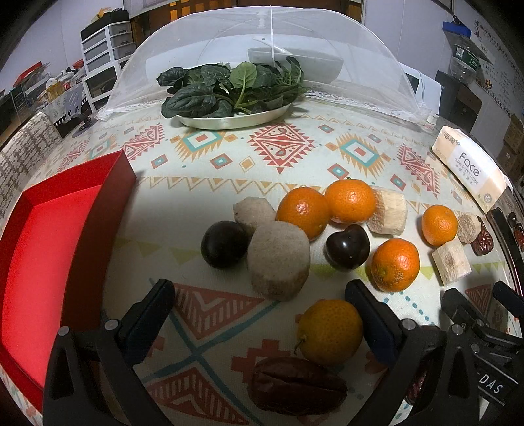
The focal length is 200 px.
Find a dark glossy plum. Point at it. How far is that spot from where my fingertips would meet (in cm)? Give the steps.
Where the fingertips would meet: at (259, 274), depth: about 13.1 cm
Dark glossy plum: at (224, 244), depth: about 10.8 cm
Forward = object depth - fingertip depth = 10.8 - 13.1 = -2.3 cm
Right of the fingertips: about -1.9 cm
Down from the fingertips: about -2.2 cm
Straight-line distance = sqrt(forward^2 + right^2 + down^2) = sqrt((-2.3)^2 + (-1.9)^2 + (-2.2)^2) = 3.7 cm
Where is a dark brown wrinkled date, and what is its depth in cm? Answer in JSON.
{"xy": [284, 385], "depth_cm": 6.6}
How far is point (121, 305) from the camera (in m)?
0.103
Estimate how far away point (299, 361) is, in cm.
8.0
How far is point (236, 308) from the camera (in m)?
0.108
